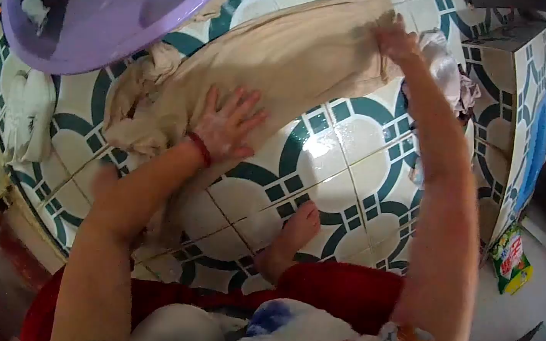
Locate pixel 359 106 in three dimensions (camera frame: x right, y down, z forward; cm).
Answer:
(18.1, -13.0, 45.7)

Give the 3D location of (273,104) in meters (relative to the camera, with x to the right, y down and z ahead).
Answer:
(0.001, -0.122, 0.427)

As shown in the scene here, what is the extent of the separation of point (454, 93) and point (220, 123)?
0.509 meters

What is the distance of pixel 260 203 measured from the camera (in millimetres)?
521

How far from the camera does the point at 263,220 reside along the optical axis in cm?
53.9

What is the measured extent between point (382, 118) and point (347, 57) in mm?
157

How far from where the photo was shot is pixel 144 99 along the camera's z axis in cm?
36.1

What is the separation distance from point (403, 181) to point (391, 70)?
28.4 centimetres

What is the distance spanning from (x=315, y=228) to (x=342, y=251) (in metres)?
0.170

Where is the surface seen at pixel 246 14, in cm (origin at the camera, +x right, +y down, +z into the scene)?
(-4.4, -28.2, 35.9)

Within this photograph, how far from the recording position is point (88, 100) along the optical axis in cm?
35.5

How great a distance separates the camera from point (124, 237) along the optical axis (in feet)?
0.777

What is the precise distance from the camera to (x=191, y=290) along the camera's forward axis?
0.417 meters

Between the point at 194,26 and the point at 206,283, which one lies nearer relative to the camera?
the point at 194,26

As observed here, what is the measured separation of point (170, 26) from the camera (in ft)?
0.716

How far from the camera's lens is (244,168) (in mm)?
477

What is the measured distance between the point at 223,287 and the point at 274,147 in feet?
1.353

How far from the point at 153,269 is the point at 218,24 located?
0.613 m

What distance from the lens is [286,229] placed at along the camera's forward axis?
531 mm

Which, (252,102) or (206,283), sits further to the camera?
(206,283)
